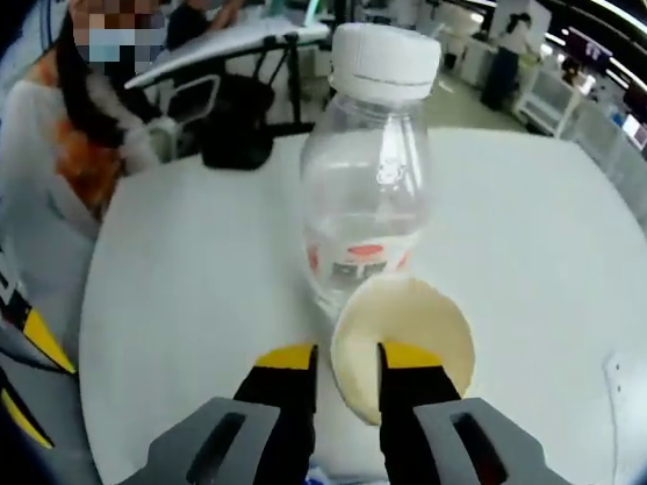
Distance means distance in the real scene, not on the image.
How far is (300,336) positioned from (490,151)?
38.9cm

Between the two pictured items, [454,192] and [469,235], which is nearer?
[469,235]

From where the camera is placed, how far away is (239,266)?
0.671 ft

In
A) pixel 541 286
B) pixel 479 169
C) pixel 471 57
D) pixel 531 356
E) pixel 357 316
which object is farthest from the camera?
pixel 471 57

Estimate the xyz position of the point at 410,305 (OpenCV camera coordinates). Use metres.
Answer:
(0.041, 0.030, 0.109)

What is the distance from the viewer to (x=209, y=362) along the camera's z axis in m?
0.157

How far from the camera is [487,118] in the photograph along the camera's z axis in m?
2.038

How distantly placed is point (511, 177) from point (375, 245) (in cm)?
33.5

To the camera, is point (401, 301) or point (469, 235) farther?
point (469, 235)

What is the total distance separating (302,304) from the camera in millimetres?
187

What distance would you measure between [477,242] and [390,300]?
6.59 inches

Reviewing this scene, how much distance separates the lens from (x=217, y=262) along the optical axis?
20.7cm

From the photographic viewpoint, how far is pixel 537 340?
0.153 m

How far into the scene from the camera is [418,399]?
6.3 centimetres

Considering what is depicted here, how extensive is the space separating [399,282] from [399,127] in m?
0.071

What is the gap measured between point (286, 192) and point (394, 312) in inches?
7.20

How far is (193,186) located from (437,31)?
1.185 metres

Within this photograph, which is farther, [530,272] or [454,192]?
[454,192]

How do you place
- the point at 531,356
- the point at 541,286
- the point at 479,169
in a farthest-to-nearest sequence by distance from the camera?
the point at 479,169
the point at 541,286
the point at 531,356

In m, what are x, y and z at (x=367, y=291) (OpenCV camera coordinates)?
(0.020, 0.022, 0.109)

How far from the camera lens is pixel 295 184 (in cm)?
26.1

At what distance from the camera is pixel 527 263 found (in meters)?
0.200

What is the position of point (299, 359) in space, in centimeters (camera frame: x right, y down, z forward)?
(-1.0, 4.7, 9.2)
